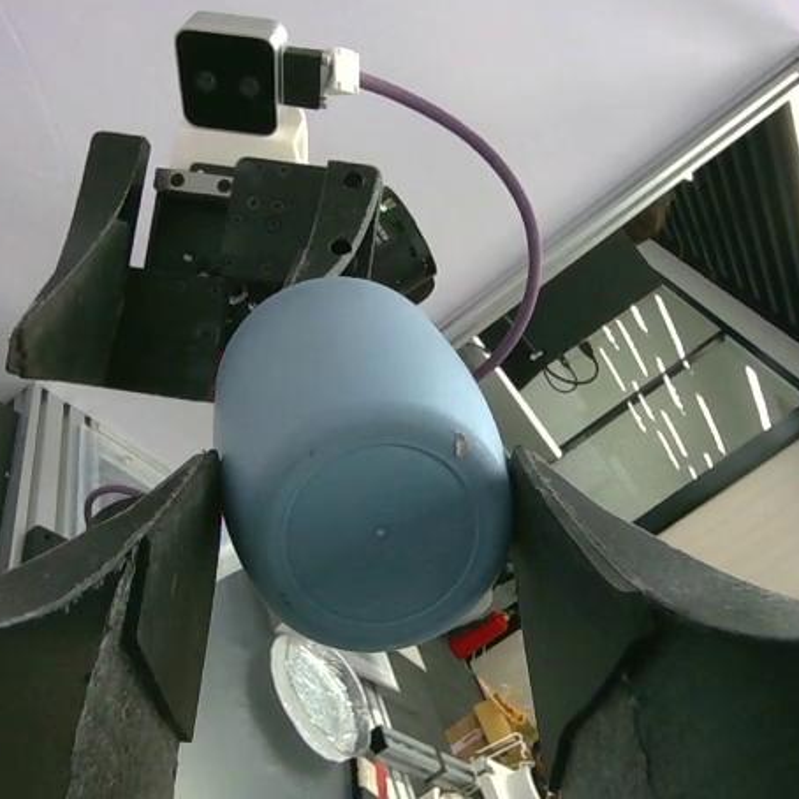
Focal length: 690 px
(1) What's the light blue cup's width? Say it as you would aloud.
Solution: five centimetres
(2) Tell me how far into the scene the light blue cup sits, measured from the camera. Say it as you would aloud.
Solution: twelve centimetres
